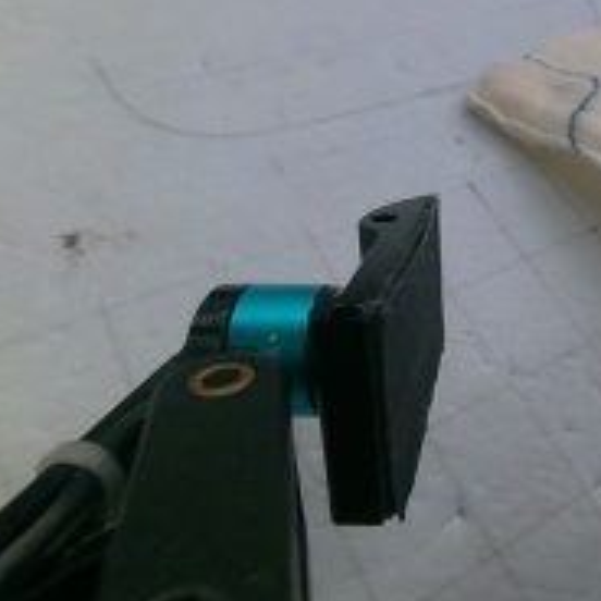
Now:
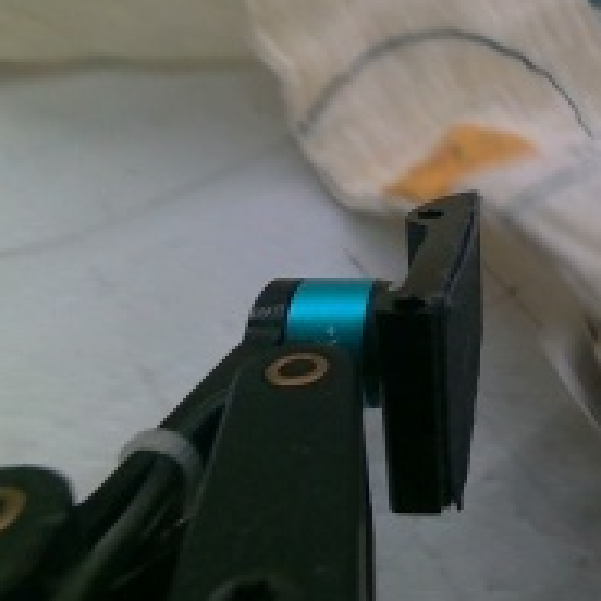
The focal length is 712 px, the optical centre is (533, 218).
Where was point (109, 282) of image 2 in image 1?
[283, 168]
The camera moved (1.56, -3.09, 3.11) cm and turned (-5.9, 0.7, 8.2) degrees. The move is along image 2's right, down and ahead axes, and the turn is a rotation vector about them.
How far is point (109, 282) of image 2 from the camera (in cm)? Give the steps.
In image 1: (283, 168)
Lens distortion: small
Corrected for the turn = (283, 168) rotated by (5.9, -0.7, -8.2) degrees = (261, 131)
Disparity in x = 261 - 109 = 152 px
Pixels from centre = 261 - 533 = -272 px
Depth = (focal length · move right - pixels from centre · move ahead) / disparity = (712 · 1.56 - (-272) · 3.11) / 152 = (1110.72 - (-845.92)) / 152 = 1956.64 / 152 = 12.9 cm
